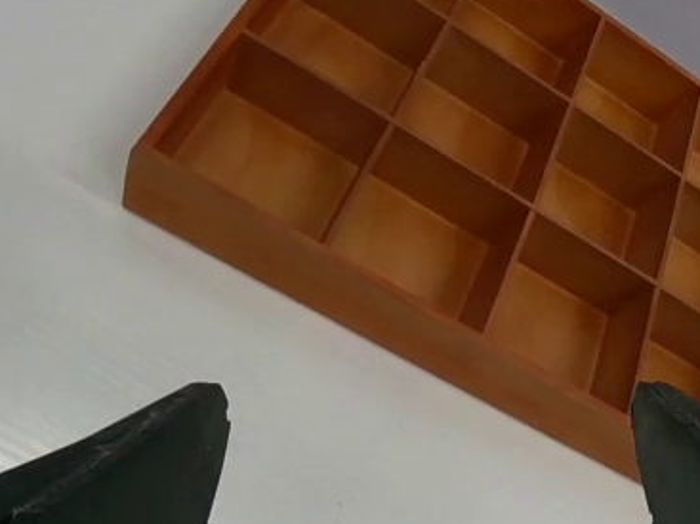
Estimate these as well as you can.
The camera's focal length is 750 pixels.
Operator: How far away from the viewer does the spot at pixel (214, 242) sit? Use cm. Tell me briefly.
Robot: 35.1cm from the camera.
Operator: What distance separates the spot at pixel (674, 136) from the camera? Use cm. Tell me briefly.
Robot: Approximately 46.1cm.
Operator: Is the spot at pixel (210, 471) further back in the scene than the spot at pixel (464, 281)? Answer yes or no.
Robot: No.
Operator: Which is at less depth: the spot at pixel (205, 511) or the spot at pixel (571, 351)? Tell me briefly.
Robot: The spot at pixel (205, 511) is closer.
Operator: Camera distance of the spot at pixel (248, 115)? Use cm. Tell me briefly.
Robot: Somewhere near 39.1cm.
Operator: If you measured straight from the spot at pixel (464, 281) to the spot at pixel (674, 136) with a ruler, what would you get? Use cm. Tell me briefly.
Robot: ~18.8cm
